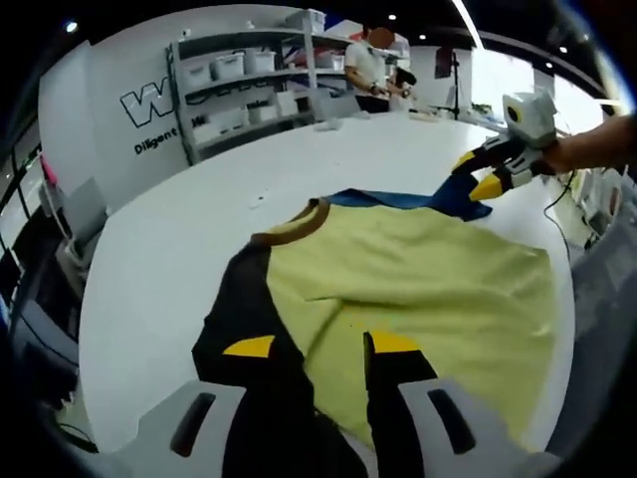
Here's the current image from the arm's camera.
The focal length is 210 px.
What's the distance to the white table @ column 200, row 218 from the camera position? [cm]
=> 37.6 cm
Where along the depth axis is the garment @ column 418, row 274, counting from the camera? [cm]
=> 21.9 cm
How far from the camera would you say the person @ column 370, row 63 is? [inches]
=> 47.8 in
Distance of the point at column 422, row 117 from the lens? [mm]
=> 1222 mm
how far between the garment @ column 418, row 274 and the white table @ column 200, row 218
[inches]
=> 15.6 in
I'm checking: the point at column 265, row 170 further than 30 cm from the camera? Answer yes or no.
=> yes
